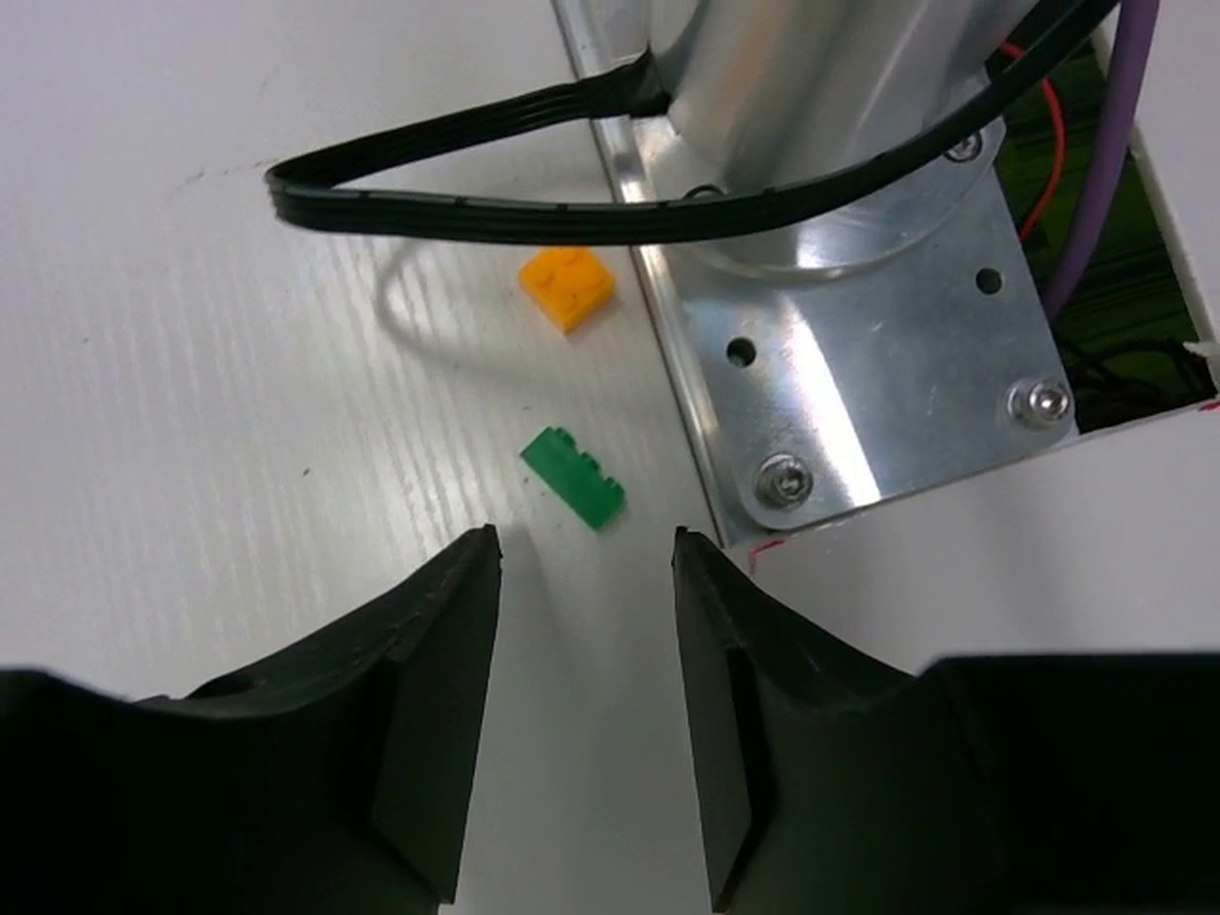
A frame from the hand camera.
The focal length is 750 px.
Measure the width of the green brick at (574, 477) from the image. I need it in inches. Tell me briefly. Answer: Approximately 0.5 inches.
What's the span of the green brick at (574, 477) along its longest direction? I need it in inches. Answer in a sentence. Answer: I'd put the green brick at (574, 477) at 1.0 inches.
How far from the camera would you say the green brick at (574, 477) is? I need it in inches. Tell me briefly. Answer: 6.7 inches from the camera.
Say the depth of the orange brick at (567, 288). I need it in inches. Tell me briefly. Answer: Around 6.6 inches.
